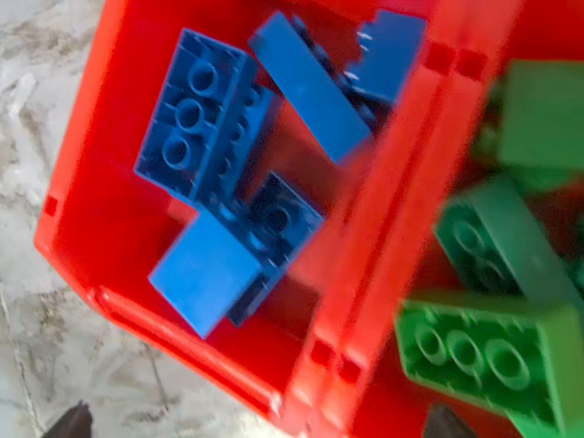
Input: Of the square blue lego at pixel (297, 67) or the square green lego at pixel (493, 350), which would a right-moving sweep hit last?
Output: the square green lego
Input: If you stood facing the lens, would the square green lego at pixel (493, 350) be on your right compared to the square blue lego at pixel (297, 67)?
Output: no
